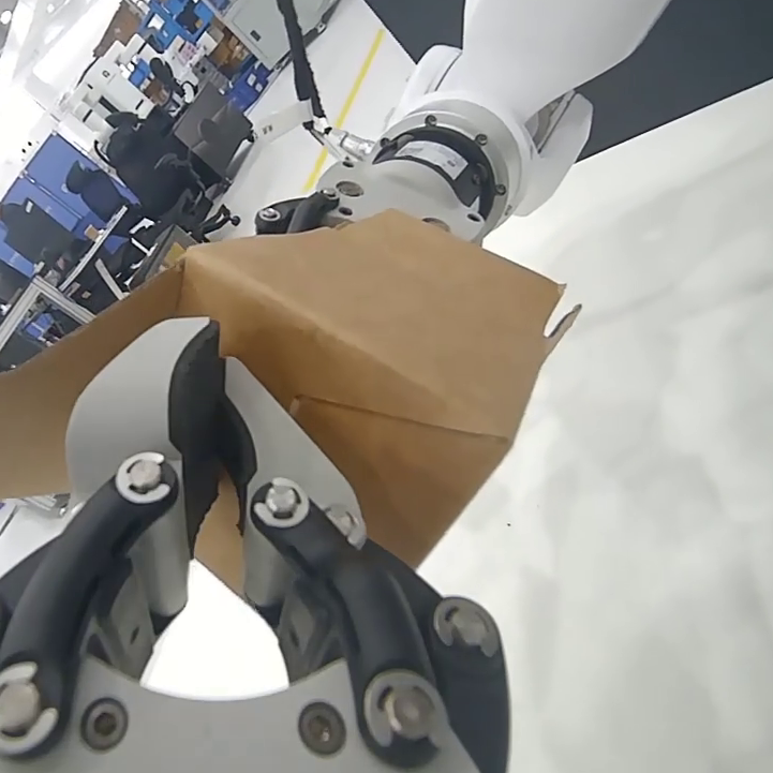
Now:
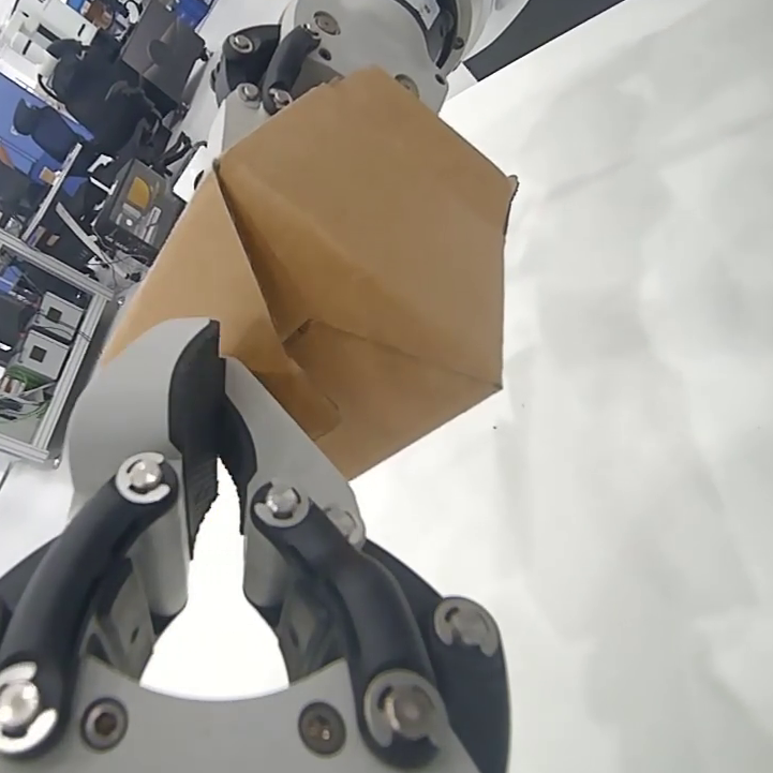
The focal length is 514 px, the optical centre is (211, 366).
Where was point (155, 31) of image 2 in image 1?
[208, 111]
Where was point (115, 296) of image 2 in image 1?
hidden
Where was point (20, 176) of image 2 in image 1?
[66, 231]
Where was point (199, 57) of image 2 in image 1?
[246, 138]
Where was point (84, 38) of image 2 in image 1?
[141, 112]
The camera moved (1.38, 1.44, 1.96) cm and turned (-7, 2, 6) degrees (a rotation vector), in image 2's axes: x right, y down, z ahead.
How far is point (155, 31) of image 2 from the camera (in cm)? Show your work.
Match in image 1: (208, 111)
Lens distortion: too large to triangulate
Depth by eye ~ 410.5 cm
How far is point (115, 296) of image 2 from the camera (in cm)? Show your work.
Match in image 1: hidden, so can't triangulate
Depth by eye ~ 343.7 cm
